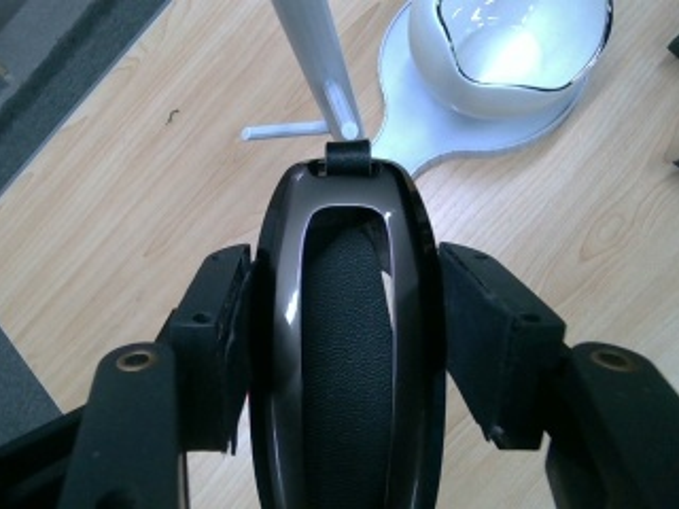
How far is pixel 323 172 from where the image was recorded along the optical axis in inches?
4.59

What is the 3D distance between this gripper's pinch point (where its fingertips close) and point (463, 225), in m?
0.289

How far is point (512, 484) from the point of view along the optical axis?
345mm

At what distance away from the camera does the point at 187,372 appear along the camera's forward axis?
0.072 m

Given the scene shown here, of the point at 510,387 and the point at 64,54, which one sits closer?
the point at 510,387

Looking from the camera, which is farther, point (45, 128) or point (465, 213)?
point (45, 128)

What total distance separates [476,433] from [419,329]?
0.296 metres

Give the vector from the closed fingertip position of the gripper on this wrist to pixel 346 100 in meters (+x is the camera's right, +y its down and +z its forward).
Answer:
(0.004, -0.080, 0.103)

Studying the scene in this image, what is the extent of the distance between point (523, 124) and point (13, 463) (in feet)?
1.284

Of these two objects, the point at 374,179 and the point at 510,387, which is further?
the point at 374,179

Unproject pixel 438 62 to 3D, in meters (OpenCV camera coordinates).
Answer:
(0.067, -0.131, 0.321)

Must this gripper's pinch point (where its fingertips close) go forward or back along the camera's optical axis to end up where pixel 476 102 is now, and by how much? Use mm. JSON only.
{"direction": "forward", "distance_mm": 216}

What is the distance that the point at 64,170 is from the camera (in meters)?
0.453

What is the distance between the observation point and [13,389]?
1.054 metres

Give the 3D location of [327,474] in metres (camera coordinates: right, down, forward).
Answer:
(-0.002, 0.044, 0.091)

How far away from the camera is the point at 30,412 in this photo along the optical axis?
40.84 inches

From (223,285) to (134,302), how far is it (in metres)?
0.375

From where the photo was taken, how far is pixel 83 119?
0.460 m

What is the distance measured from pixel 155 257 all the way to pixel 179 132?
0.126 m

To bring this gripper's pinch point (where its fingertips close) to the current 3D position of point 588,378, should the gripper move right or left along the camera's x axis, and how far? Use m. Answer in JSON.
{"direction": "right", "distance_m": 0.036}

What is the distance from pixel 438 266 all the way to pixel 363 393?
33mm

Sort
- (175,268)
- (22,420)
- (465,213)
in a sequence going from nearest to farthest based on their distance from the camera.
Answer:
(465,213)
(175,268)
(22,420)

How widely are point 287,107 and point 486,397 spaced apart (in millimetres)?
387

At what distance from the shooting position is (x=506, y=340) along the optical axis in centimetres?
7.6

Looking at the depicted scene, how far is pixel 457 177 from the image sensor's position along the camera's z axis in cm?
39.1

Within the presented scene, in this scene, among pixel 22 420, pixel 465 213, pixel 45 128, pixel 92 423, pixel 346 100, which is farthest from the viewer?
pixel 45 128

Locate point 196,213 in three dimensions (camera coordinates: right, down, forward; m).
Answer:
(-0.135, -0.039, 0.423)
